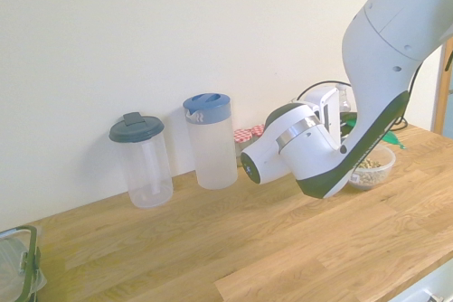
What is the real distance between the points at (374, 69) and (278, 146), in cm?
23.6
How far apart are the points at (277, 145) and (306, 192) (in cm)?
9.7
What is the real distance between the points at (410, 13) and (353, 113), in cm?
46.8
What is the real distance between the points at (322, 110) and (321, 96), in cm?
3.2
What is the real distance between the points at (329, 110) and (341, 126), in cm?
7.2
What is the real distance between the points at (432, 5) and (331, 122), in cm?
40.9
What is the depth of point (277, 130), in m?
0.637
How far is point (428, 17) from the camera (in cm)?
41.2
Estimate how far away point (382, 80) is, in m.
0.475
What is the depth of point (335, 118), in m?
0.798
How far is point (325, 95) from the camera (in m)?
0.756
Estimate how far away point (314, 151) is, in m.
0.609
